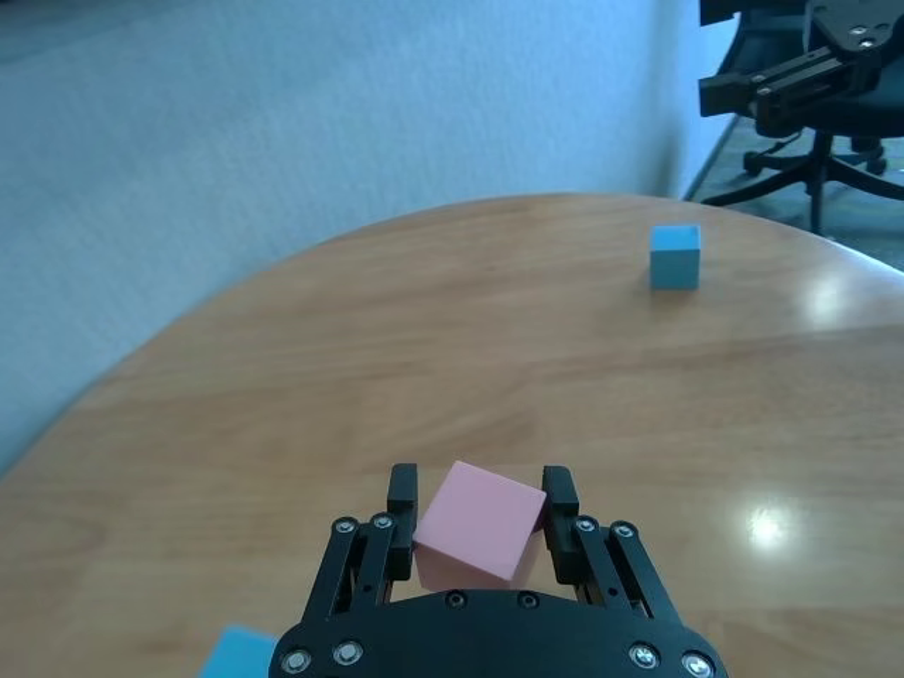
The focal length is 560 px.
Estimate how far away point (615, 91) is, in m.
1.171
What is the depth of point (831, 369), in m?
0.285
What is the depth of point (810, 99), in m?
0.261
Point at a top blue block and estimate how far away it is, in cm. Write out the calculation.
Pixel: (682, 236)
Edges: (650, 237), (699, 237)
Apparent size = 699 - 650 = 49 px
Physical size ~ 3.0 cm
Distance from the camera = focal length * physical size / apparent size = 560 * 3.0 / 49 = 34.3 cm
